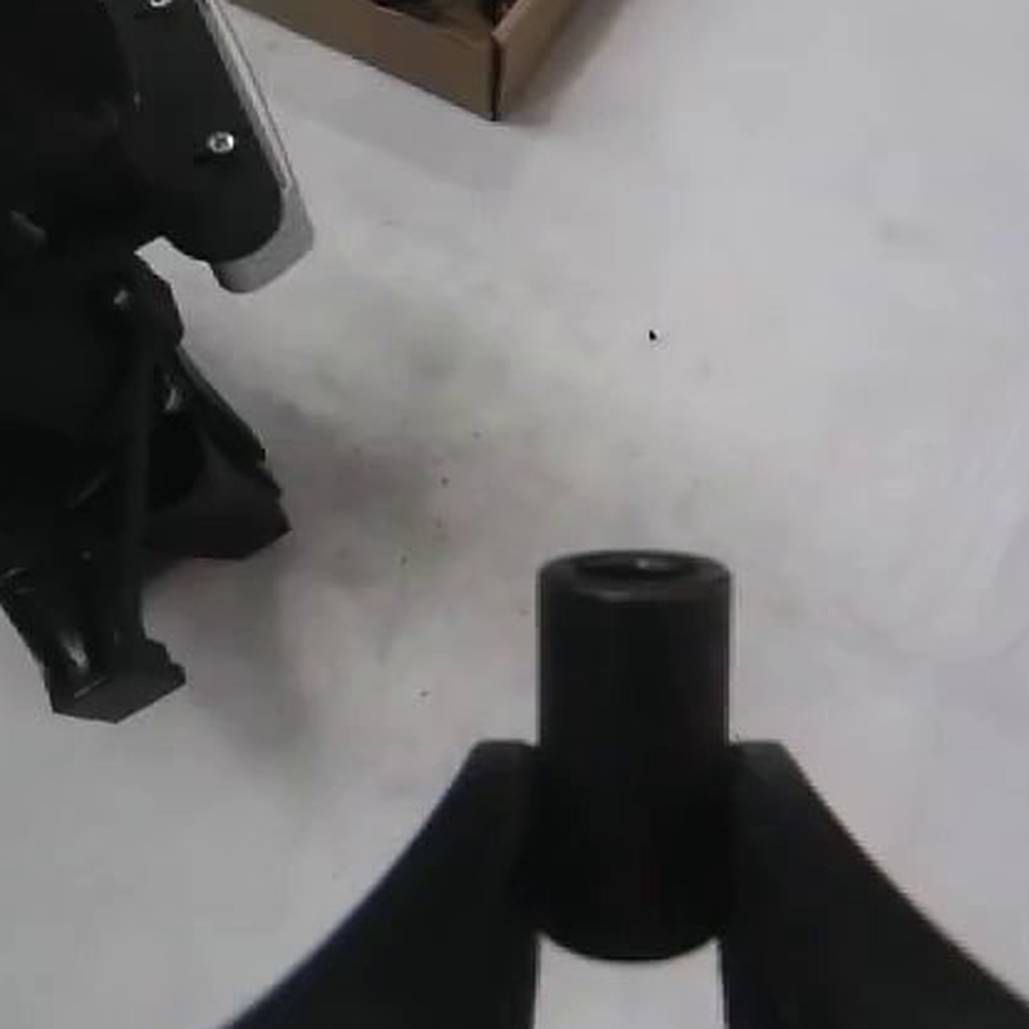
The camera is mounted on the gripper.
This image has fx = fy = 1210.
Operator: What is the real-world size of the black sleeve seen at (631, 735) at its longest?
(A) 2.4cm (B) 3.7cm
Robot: B
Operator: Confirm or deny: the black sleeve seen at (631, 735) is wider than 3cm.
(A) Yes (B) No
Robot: B
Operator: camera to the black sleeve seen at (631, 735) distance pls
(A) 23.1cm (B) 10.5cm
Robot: B
